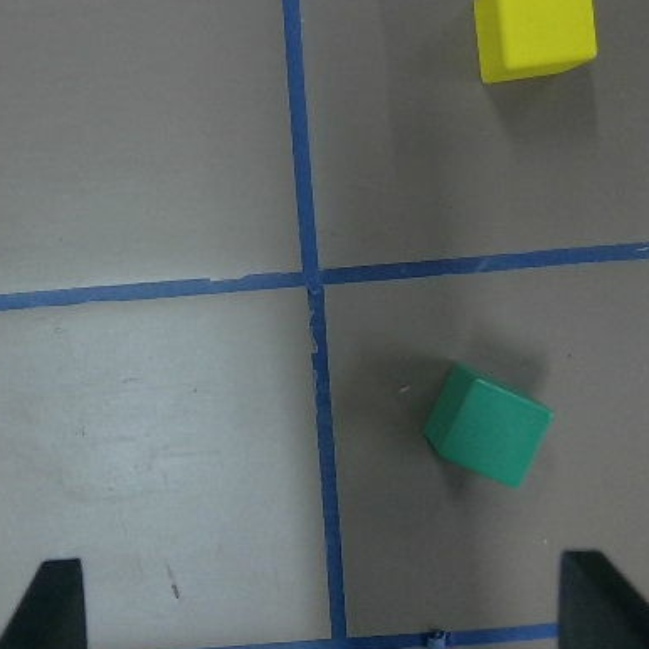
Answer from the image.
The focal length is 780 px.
If objects were handed over in order from the top of the image to the bottom, which of the yellow cube at (x=537, y=12) or the green cube at (x=483, y=424) would be handed over first?
A) the yellow cube
B) the green cube

A

Suppose the image is mirrored top-to-bottom; is the green cube at (x=483, y=424) then positioned higher in it than the yellow cube at (x=537, y=12)?
A) yes
B) no

A

